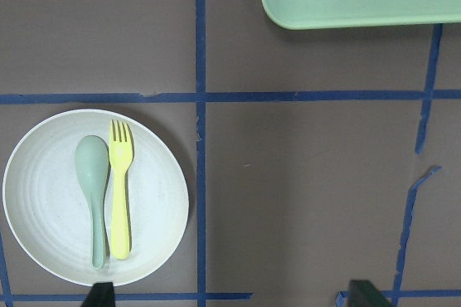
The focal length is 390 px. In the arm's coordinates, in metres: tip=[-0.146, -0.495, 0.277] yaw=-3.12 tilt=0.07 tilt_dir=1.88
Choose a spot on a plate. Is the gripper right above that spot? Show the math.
Plate: at (45, 205)
Going straight down, the gripper lands at: (213, 162)
Gap right in the picture: about -0.191 m
Gap up in the picture: about -0.045 m
Picture right, in the arm's axes = (cos(yaw), sin(yaw)) = (cos(-3.12), sin(-3.12)) = (-1.000, -0.022)
Picture up, in the arm's axes = (-sin(yaw), cos(yaw)) = (0.022, -1.000)
Move = gap right * picture right + gap up * picture up = -0.191 * (-1.000, -0.022) + (-0.045) * (0.022, -1.000) = (0.190, 0.049) m
Target = tip + move = (-0.146, -0.495) + (0.190, 0.049) = (0.044, -0.446) m
Distance to move = sqrt(0.190^2 + 0.049^2) = 0.196 m
Lined up (within 0.02 m)? 0.196 >= 0.02, so no
